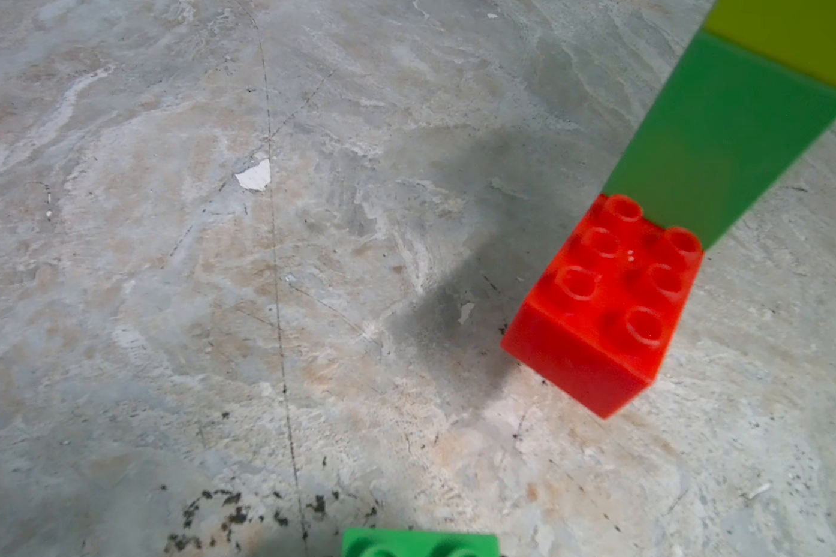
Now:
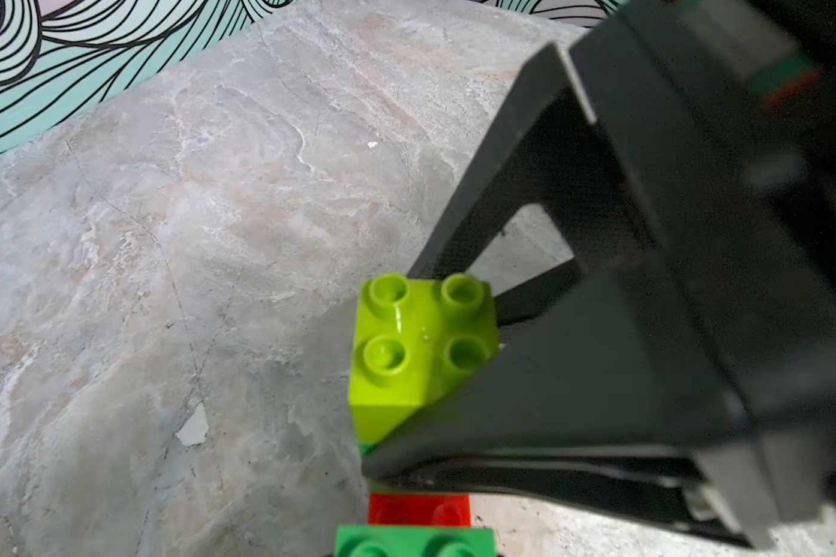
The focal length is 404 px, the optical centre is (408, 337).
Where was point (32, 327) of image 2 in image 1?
[113, 49]
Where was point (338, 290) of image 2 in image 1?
[430, 116]
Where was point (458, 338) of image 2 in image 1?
moved
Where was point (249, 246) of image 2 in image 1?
[347, 55]
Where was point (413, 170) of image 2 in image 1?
[530, 47]
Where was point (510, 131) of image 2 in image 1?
moved
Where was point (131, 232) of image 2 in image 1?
[231, 9]
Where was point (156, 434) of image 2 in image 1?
[215, 169]
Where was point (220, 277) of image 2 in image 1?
[311, 69]
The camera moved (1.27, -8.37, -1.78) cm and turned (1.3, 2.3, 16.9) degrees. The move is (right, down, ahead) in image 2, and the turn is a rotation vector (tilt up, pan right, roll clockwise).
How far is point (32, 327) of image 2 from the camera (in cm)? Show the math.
Match in image 1: (113, 49)
Lens distortion: small, but non-square pixels can throw off triangulation
Estimated depth ≈ 23.7 cm
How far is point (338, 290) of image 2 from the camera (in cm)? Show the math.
Match in image 1: (430, 116)
Lens distortion: small, but non-square pixels can throw off triangulation
Estimated depth ≈ 25.2 cm
